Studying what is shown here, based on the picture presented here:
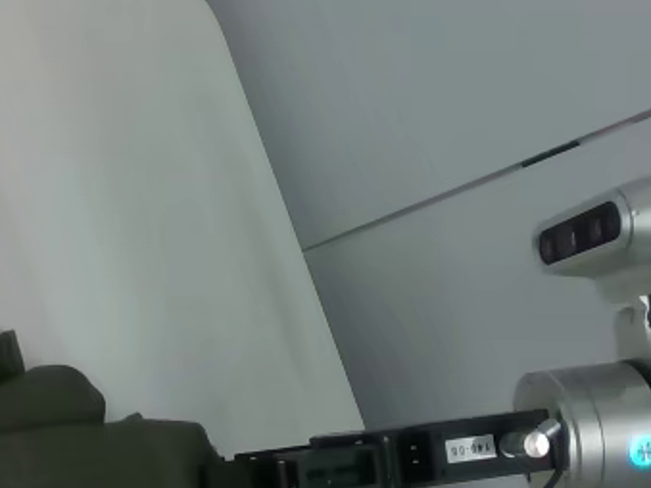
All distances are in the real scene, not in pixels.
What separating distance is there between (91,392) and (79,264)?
0.267ft

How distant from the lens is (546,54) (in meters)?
0.795

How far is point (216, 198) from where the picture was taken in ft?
2.308

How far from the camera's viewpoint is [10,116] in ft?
1.662

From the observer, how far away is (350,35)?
2.733 feet

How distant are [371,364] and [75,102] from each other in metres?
0.346

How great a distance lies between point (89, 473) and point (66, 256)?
11.2 centimetres

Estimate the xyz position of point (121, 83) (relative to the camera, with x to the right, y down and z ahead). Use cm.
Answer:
(-11.0, -8.7, 63.3)

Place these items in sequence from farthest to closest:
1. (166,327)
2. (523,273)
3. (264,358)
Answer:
(523,273) > (264,358) > (166,327)

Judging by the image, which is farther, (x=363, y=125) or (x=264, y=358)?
(x=363, y=125)

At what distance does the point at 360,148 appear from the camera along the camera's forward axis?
835 millimetres

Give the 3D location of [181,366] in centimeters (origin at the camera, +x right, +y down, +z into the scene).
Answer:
(-7.1, 6.0, 57.3)

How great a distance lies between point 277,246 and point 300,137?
106 mm

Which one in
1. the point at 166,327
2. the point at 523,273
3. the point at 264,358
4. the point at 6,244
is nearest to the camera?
the point at 6,244

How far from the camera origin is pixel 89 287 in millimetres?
515

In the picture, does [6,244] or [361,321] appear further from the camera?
[361,321]

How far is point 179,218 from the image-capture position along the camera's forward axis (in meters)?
0.639

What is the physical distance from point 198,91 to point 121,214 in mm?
192

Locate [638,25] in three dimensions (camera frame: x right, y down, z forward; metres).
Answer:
(0.203, -0.141, 0.778)

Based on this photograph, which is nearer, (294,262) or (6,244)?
(6,244)

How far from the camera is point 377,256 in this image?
0.836m

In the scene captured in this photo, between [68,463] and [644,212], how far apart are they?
0.278 metres

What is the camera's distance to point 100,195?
56.1cm
